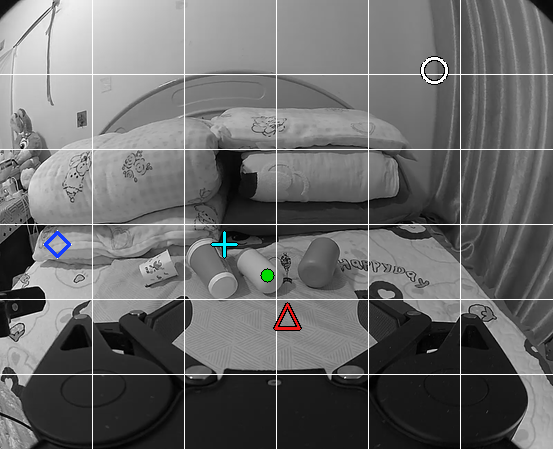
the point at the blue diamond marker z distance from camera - 0.566 m
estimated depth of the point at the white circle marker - 0.920 m
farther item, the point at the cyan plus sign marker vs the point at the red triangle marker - The point at the cyan plus sign marker
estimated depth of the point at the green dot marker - 0.510 m
